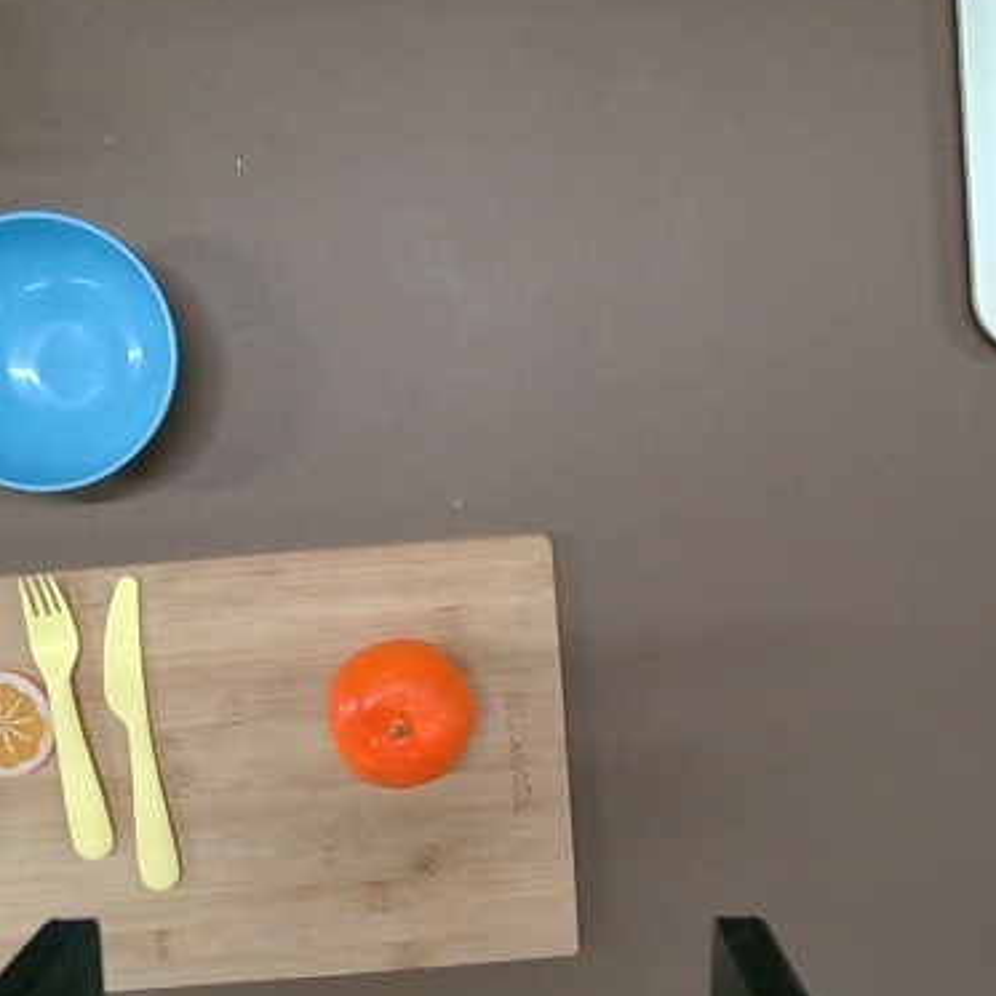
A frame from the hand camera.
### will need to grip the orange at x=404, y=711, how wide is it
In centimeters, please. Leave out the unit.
7.1

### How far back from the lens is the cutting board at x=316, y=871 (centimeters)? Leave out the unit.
57.2

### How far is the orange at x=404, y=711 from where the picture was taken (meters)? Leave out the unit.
0.504

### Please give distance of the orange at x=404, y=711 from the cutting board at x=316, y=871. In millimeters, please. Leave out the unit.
132

